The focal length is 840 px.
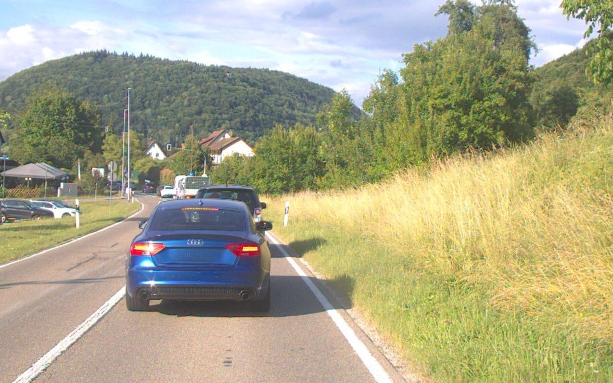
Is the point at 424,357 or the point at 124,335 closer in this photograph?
the point at 424,357

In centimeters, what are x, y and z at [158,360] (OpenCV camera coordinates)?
(-133, 146, 756)

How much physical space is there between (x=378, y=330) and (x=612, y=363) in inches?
135

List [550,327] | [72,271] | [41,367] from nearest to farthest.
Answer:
[41,367], [550,327], [72,271]

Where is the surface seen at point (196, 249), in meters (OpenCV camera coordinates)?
(-1.29, 0.65, 9.83)

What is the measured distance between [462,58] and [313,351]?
34335 millimetres

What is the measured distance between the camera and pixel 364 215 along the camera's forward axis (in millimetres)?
24472

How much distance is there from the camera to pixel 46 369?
7125 millimetres

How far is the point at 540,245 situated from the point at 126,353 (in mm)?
5009

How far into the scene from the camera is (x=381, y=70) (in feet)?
132

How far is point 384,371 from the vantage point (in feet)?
23.7

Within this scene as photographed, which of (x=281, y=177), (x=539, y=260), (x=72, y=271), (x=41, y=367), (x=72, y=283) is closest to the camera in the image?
(x=41, y=367)

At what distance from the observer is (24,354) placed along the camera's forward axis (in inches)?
302

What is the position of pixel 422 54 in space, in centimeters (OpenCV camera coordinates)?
(629, -709, 4570)

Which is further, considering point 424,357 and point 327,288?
point 327,288

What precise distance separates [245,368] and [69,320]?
10.7 ft

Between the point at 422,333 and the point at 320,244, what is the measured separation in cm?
1294

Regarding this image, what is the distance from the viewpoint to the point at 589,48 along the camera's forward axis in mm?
14110

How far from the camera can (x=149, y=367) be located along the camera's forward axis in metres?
7.28

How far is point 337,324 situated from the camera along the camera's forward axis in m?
9.72

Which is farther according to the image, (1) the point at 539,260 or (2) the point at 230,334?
(1) the point at 539,260

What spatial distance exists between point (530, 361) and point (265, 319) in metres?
4.31

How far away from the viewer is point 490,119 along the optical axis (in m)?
40.9
